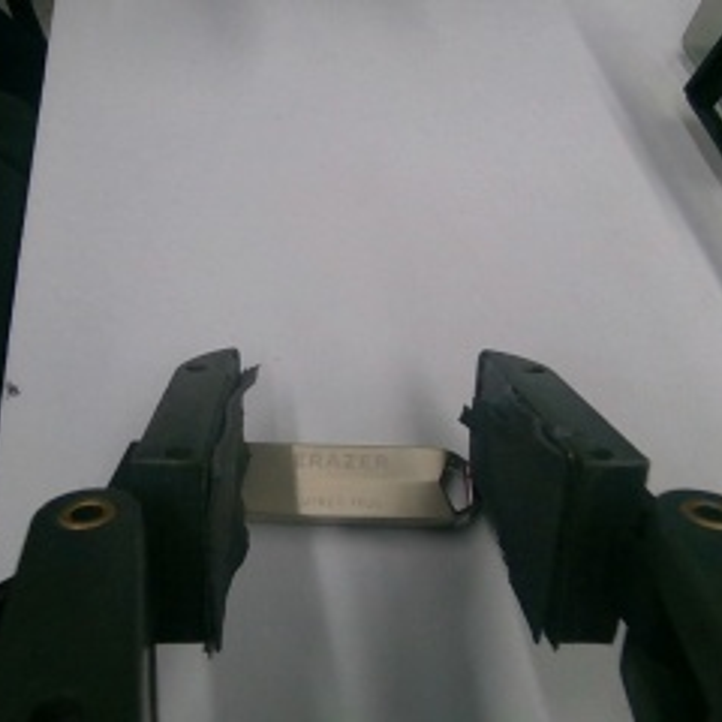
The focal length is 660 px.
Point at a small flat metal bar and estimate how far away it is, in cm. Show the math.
Pixel: (350, 485)
Edge pixels: (357, 523), (359, 447)
Span in the image = sqrt((359 - 357)^2 + (523 - 447)^2) = 76 px
True span ≈ 1.1 cm
Distance = focal length * true span / span in the image = 660 * 1.1 / 76 = 9.6 cm
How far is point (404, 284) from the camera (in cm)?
13.1
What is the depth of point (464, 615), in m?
0.099
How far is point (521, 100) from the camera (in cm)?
16.0
